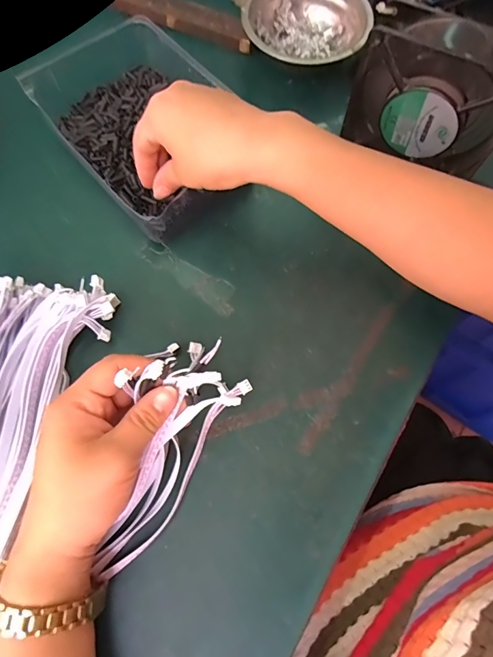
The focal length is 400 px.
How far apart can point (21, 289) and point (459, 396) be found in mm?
1060

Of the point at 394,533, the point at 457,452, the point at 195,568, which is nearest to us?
the point at 195,568

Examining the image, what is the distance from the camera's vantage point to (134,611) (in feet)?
0.844

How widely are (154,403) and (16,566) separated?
0.355 ft

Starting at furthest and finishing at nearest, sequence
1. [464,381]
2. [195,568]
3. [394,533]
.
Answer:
[464,381] → [394,533] → [195,568]

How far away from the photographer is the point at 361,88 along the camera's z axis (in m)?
0.329

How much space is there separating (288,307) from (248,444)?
11.5 centimetres

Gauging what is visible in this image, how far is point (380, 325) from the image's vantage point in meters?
0.327

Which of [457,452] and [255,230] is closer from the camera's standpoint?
[255,230]

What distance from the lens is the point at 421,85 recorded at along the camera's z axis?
0.988 ft

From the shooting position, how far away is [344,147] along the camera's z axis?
0.872 ft

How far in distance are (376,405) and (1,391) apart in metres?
0.267

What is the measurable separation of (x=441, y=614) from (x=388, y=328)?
18.9cm

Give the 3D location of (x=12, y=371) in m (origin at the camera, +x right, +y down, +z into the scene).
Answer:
(-0.162, 0.030, 0.280)

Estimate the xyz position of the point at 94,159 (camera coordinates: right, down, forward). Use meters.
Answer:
(-0.130, -0.144, 0.345)

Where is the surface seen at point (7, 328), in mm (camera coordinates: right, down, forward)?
(-178, 0, 302)

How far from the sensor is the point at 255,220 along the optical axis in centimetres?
36.6

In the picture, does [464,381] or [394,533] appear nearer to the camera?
[394,533]

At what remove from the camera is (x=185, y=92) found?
275 mm

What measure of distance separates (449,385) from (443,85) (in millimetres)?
906

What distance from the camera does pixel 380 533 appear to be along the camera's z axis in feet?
1.116

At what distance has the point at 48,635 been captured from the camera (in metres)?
0.206
